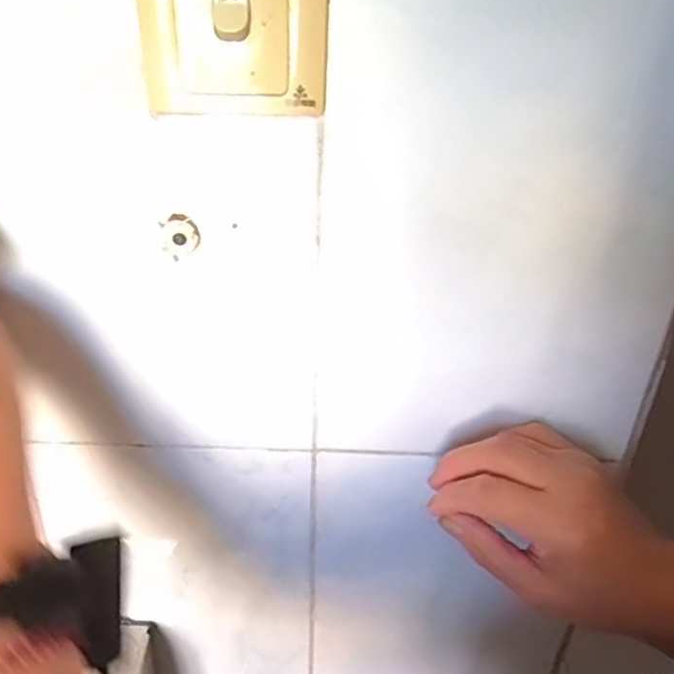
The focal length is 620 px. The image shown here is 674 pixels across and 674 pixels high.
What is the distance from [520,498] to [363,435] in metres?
0.113

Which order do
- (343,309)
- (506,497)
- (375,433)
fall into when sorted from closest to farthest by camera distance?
1. (506,497)
2. (343,309)
3. (375,433)

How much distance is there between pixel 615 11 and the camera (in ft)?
0.978

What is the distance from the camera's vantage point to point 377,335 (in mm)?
387

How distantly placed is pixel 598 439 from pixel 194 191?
0.290 m

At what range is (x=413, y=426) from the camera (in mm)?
412

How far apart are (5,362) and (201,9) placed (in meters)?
0.197

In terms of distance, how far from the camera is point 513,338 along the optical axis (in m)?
0.377

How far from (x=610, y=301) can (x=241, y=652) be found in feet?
1.338

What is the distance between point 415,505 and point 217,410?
0.508 ft

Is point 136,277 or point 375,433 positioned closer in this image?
point 136,277

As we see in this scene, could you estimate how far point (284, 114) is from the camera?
301mm

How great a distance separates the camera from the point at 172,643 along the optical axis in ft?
1.712

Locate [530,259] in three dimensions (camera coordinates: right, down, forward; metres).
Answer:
(0.106, -0.043, 0.349)

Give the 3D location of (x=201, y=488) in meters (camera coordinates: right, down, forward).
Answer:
(-0.095, 0.106, 0.431)

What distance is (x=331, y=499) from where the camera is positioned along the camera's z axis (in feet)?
1.431

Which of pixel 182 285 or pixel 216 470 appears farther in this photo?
pixel 216 470

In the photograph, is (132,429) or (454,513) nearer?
(454,513)

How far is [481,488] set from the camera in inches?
13.37

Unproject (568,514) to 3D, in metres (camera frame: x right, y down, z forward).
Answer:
(0.115, 0.089, 0.321)

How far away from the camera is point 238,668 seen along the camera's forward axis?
539 millimetres

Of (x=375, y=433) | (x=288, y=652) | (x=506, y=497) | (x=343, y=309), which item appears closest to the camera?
(x=506, y=497)

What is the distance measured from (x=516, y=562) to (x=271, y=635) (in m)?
0.258
